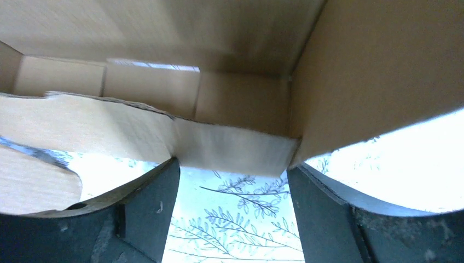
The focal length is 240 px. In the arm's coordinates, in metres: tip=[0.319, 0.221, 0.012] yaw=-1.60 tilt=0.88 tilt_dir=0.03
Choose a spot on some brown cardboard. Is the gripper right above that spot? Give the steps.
Brown cardboard: pixel (41, 187)
Going straight down, the gripper lands at: (232, 163)
Offset right in the picture ≈ -0.133 m
Offset up in the picture ≈ -0.018 m
Picture right, in the arm's axes = (cos(yaw), sin(yaw)) = (cos(-1.60), sin(-1.60)) = (-0.029, -1.000)
Picture up, in the arm's axes = (-sin(yaw), cos(yaw)) = (1.000, -0.029)
Move = offset right · picture right + offset up · picture up = -0.133 · (-0.029, -1.000) + (-0.018) · (1.000, -0.029) = (-0.014, 0.134) m
Target = tip + move = (0.319, 0.221) + (-0.014, 0.134) = (0.305, 0.355) m
Distance to move = √((-0.014)² + 0.134²) = 0.135 m
Lined up (within 0.02 m)? 0.135 ≥ 0.02, so no
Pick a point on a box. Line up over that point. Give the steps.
Box: pixel (294, 86)
Going straight down, the gripper lands at: (232, 163)
Offset right in the picture ≈ 0.037 m
Offset up in the picture ≈ 0.047 m
Picture right, in the arm's axes = (cos(yaw), sin(yaw)) = (cos(-1.60), sin(-1.60)) = (-0.029, -1.000)
Picture up, in the arm's axes = (-sin(yaw), cos(yaw)) = (1.000, -0.029)
Move = offset right · picture right + offset up · picture up = 0.037 · (-0.029, -1.000) + 0.047 · (1.000, -0.029) = (0.046, -0.038) m
Target = tip + move = (0.319, 0.221) + (0.046, -0.038) = (0.365, 0.183) m
Distance to move = √(0.046² + (-0.038)²) = 0.060 m
Lined up before moving (within 0.02 m)? 0.060 ≥ 0.02, so no
